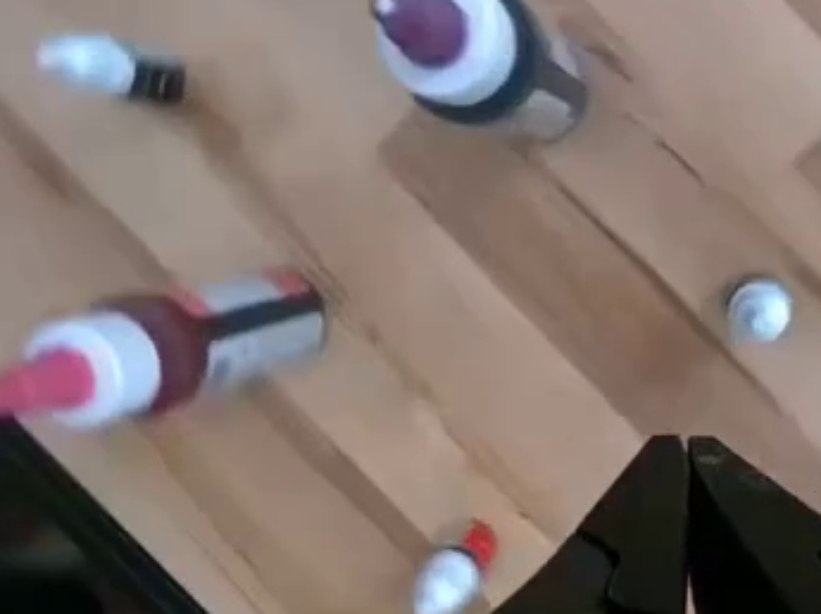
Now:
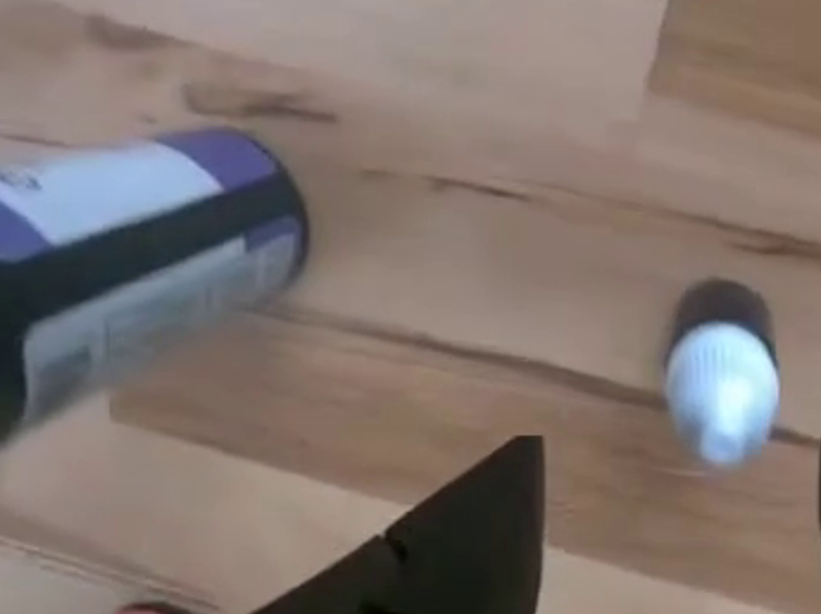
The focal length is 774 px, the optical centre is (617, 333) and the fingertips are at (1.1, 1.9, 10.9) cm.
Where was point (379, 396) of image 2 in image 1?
[546, 232]
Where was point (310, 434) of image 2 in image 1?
[486, 227]
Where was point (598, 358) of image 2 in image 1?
[681, 282]
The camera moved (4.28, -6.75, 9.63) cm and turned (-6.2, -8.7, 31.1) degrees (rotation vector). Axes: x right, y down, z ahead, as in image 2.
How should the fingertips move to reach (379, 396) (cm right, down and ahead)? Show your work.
In image 1: (546, 232)
Lens distortion: small
With the camera's turn undone = (546, 232) rotated by (6.2, 8.7, -31.1) degrees = (593, 171)
Shift in y = 171 − 396 = -225 px
Pixels from centre = 171 − 333 = -162 px
Depth = (focal length × move down − pixels from centre × move ahead) / shift = (774 × (-6.75) − (-162) × 9.63) / (-225) = (-5224.5 − (-1560.06)) / (-225) = -3664.44 / (-225) = 16.3 cm
Right of the camera = (x − centre x) × depth / focal length = (379 − 617) × 16.3 / 774 = -5.0 cm
Down from the camera = (y − centre y) × depth / focal length = (396 − 333) × 16.3 / 774 = 1.3 cm
Offset = (right, down, depth) − fingertips = (-5.0, 1.3, 16.3) − (1.1, 1.9, 10.9) = (-6.1, -0.6, 5.4) cm
Would the fingertips close on that exact spot? no
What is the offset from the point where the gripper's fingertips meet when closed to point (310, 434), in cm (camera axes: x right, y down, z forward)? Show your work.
In image 1: (486, 227)
Lens distortion: small
With the camera's turn undone = (486, 227) rotated by (6.2, 8.7, -31.1) degrees = (540, 199)
Shift in y = 199 − 434 = -235 px
Pixels from centre = 199 − 333 = -134 px
Depth = (focal length × move down − pixels from centre × move ahead) / shift = (774 × (-6.75) − (-134) × 9.63) / (-235) = (-5224.5 − (-1290.42)) / (-235) = -3934.08 / (-235) = 16.7 cm
Right of the camera = (x − centre x) × depth / focal length = (310 − 617) × 16.7 / 774 = -6.6 cm
Down from the camera = (y − centre y) × depth / focal length = (434 − 333) × 16.7 / 774 = 2.2 cm
Offset = (right, down, depth) − fingertips = (-6.6, 2.2, 16.7) − (1.1, 1.9, 10.9) = (-7.7, 0.3, 5.8) cm
Would the fingertips close on that exact spot? no
